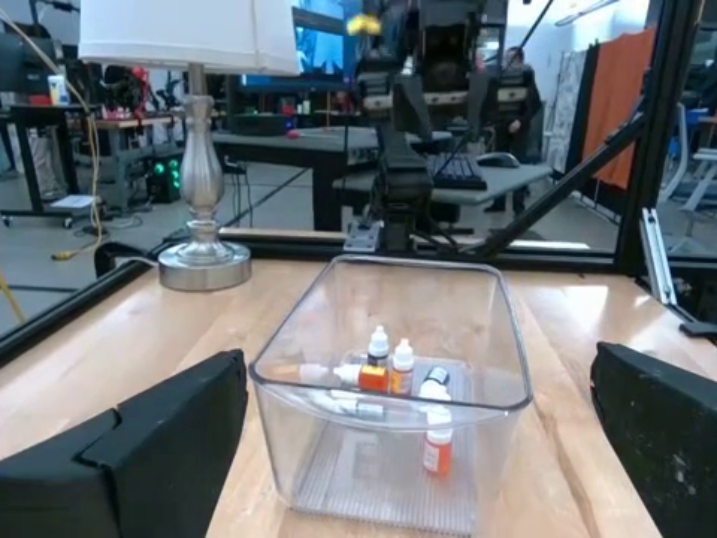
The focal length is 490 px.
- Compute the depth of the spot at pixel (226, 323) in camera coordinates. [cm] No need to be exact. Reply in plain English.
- Somewhere near 56 centimeters.
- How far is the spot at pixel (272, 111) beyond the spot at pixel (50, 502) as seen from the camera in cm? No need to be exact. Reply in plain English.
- 145 centimeters, approximately.
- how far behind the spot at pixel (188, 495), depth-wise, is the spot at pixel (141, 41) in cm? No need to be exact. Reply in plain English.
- I'd say 47 centimeters.
